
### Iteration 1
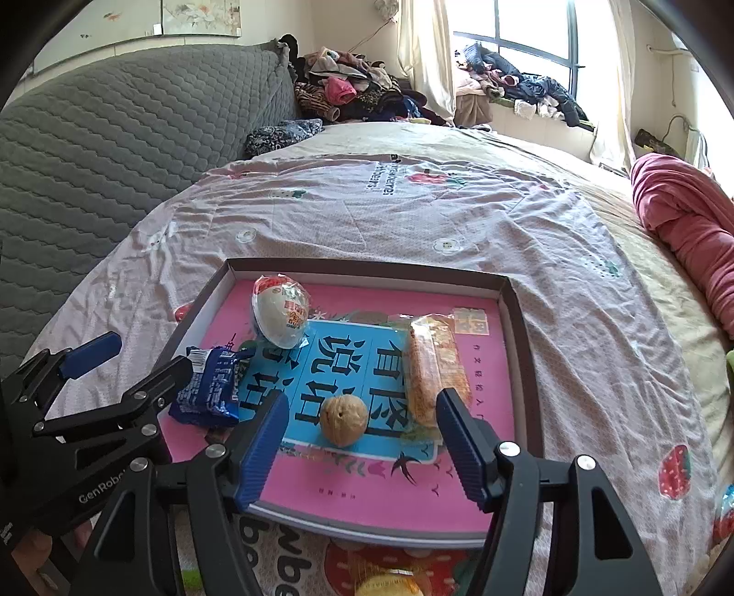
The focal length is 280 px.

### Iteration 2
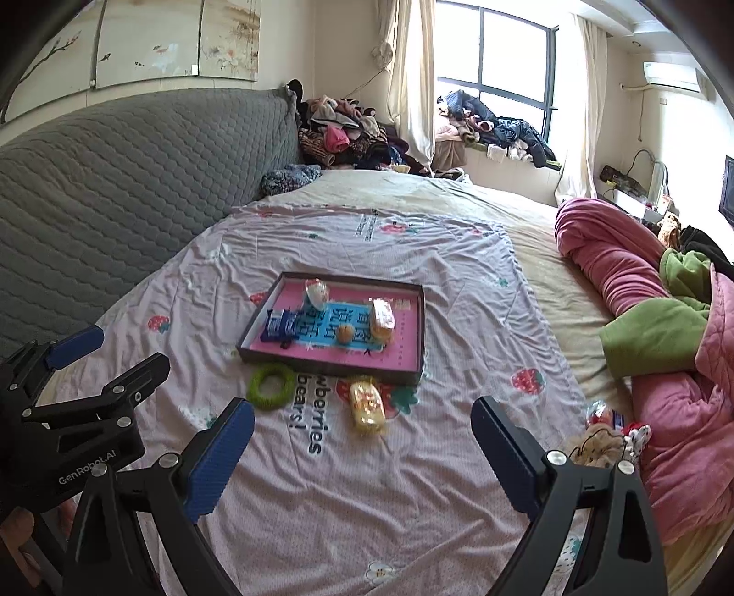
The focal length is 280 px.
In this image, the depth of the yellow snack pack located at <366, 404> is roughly 37 centimetres.
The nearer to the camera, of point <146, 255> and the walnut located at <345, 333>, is the walnut located at <345, 333>.
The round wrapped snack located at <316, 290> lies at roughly 52 centimetres from the camera.
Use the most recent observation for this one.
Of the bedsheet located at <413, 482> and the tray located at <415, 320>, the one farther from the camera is the tray.
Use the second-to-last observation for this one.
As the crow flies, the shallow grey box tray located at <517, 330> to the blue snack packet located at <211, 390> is 25 centimetres.
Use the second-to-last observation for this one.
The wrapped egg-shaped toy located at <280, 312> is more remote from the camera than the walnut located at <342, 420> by 4 centimetres.
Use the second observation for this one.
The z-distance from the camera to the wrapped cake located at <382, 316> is 50 centimetres.
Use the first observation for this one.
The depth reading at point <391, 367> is 23 centimetres.
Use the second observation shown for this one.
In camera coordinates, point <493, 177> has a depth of 238 centimetres.
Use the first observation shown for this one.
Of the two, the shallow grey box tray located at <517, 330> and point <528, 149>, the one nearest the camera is the shallow grey box tray located at <517, 330>.
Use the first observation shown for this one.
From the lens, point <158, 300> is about 30 centimetres away.
